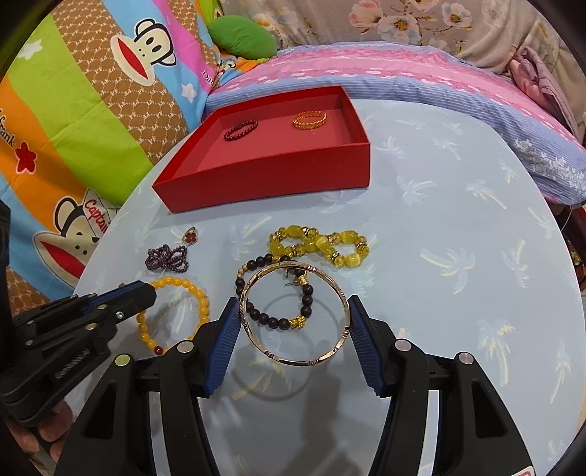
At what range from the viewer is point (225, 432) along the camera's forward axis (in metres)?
0.112

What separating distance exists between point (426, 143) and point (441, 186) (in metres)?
0.094

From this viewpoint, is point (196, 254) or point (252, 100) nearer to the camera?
point (196, 254)

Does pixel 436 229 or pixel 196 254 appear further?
pixel 196 254

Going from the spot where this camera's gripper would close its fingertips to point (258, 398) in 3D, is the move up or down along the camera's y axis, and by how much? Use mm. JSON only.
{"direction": "down", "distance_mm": 65}

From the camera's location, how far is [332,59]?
0.559 meters

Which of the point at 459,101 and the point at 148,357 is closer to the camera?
the point at 148,357

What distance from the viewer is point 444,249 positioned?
0.520ft

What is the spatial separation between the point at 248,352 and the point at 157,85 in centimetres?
55.1

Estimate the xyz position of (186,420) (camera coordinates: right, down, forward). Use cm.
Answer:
(-2.9, 4.7, 4.2)

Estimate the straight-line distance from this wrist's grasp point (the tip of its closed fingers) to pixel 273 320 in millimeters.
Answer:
33

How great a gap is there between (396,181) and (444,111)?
0.278m

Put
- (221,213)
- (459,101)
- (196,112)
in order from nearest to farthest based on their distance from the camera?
(221,213), (459,101), (196,112)

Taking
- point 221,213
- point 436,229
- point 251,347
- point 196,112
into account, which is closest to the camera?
point 251,347

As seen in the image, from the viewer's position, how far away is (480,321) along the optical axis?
118mm

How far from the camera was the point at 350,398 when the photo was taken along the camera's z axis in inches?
4.54

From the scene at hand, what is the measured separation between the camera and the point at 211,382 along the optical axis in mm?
66

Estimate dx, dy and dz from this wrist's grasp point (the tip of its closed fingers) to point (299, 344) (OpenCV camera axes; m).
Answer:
(0.003, 0.030, 0.015)

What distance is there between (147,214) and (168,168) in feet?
0.265

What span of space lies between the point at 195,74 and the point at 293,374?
27.16 inches

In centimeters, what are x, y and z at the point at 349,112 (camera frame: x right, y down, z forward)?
(7.7, -18.7, 27.0)

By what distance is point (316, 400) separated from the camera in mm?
119

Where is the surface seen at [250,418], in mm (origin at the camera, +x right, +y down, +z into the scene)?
(-29, 114, 117)

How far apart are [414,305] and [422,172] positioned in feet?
0.513

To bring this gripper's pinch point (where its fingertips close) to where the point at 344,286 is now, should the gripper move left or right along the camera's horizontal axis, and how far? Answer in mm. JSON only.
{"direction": "right", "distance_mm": 36}

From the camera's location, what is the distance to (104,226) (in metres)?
0.329

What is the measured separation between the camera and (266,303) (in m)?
0.168
